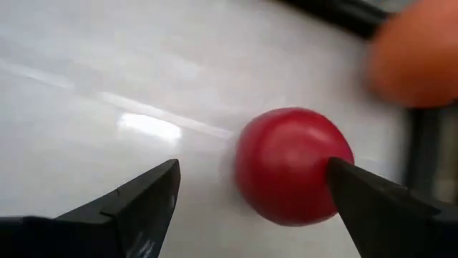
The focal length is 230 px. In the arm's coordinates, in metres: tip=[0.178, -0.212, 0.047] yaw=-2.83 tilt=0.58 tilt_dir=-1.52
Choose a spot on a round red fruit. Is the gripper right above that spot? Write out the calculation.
Round red fruit: at (293, 165)
Where the gripper would land: (249, 170)
Offset right in the picture ≈ 0.019 m
Offset up in the picture ≈ 0.002 m
Picture right, in the arm's axes = (cos(yaw), sin(yaw)) = (cos(-2.83), sin(-2.83)) = (-0.952, -0.307)
Picture up, in the arm's axes = (-sin(yaw), cos(yaw)) = (0.307, -0.952)
Move = offset right × picture right + offset up × picture up = 0.019 × (-0.952, -0.307) + 0.002 × (0.307, -0.952) = (-0.017, -0.008) m
Target = tip + move = (0.178, -0.212) + (-0.017, -0.008) = (0.161, -0.220) m
Length of the move = √((-0.017)² + (-0.008)²) = 0.019 m
Lined up (within 0.02 m)? 0.019 < 0.02, so yes
